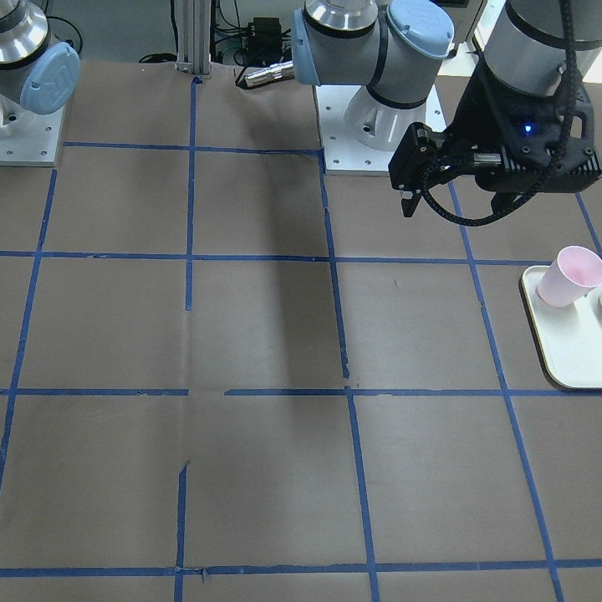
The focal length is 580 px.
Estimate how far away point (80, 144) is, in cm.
108.8
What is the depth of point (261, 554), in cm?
74.6
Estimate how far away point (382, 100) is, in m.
1.03
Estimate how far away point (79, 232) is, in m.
0.99
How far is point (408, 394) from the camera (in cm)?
86.8
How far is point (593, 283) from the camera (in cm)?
92.3
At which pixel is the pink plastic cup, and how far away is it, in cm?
(575, 270), 93.9 cm
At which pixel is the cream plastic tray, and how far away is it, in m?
(576, 342), 0.922 m
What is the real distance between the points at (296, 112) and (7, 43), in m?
0.55
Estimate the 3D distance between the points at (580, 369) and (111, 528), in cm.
73.5
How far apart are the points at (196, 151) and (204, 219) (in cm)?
16.1
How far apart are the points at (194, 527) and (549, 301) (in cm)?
66.1
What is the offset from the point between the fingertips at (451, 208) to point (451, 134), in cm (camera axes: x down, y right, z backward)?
-4.9, -3.3, 8.7
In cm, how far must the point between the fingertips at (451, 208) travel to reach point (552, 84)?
18.2
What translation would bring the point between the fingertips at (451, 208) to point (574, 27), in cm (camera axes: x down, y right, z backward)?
-8.2, 0.1, 20.9
